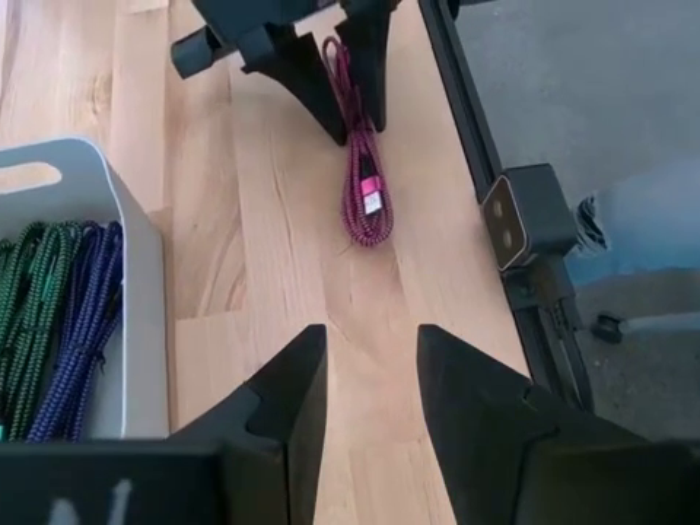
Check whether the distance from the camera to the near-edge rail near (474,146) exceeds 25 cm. Yes
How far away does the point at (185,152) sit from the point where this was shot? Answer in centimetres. Approx. 32.8 cm
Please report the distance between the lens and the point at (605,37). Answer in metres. Approx. 1.329 m
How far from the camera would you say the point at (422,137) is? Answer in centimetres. Approx. 32.0 cm
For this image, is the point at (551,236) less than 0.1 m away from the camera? No
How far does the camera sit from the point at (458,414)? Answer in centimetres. Approx. 8.1 cm
